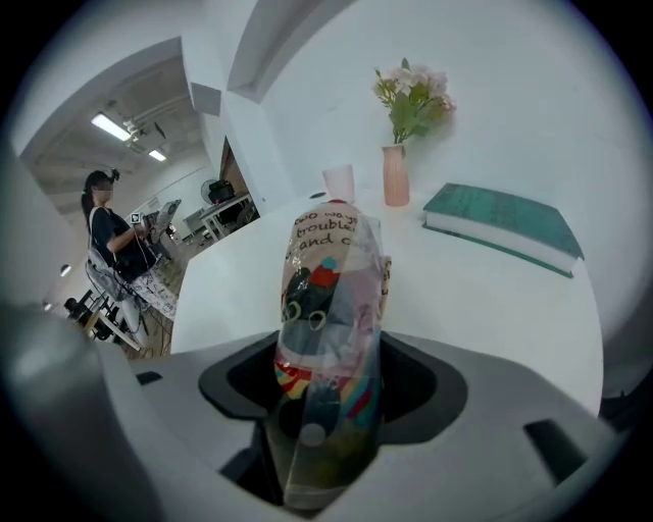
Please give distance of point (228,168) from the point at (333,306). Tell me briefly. Straight line: 3624 millimeters.
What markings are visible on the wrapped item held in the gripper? It bears dark lettering above a dark cartoon-like figure, with colourful stripes below.
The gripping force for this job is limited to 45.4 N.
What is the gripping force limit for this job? The gripping force limit is 45.4 N.
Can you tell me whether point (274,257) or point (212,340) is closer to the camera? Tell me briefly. Point (212,340), it seems.
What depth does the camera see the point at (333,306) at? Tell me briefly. 70 millimeters.
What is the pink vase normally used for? It is normally used for holding and displaying flowers.
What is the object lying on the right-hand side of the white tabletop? It is a thick book with a green cover.
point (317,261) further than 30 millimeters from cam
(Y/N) Y
